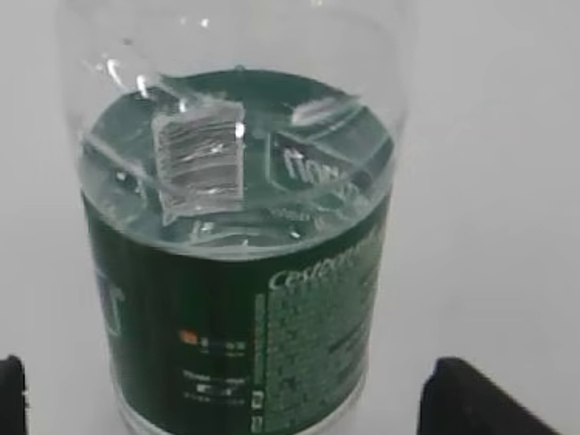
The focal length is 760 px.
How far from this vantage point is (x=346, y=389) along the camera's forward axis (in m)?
0.163

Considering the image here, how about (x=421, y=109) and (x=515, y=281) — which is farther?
(x=421, y=109)

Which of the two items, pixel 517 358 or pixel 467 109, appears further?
pixel 467 109

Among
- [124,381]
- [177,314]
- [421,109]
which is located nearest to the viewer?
[177,314]

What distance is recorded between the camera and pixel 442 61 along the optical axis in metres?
0.325

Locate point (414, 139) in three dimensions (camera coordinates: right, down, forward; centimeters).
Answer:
(4.5, -2.8, 28.3)

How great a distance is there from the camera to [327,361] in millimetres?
149

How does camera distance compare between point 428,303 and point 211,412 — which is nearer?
point 211,412

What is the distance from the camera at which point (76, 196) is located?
0.250 metres

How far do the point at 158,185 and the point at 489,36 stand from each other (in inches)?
10.21

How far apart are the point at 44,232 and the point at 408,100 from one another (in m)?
0.149

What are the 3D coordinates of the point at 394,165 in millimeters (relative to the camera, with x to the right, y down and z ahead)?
(35, -17, 260)

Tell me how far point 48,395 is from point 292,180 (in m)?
0.106

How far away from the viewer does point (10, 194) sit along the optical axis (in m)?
0.249

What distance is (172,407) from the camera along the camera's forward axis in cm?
15.2

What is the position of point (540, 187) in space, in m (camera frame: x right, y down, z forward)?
(0.084, -0.010, 0.265)

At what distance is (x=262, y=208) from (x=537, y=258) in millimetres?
144

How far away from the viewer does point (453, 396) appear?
10.7cm

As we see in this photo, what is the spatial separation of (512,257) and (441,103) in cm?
8.4

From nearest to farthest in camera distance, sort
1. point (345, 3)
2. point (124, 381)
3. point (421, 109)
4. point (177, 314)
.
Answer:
point (177, 314) → point (124, 381) → point (421, 109) → point (345, 3)

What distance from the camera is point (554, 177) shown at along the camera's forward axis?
269mm

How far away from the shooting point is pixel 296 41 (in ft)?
1.091
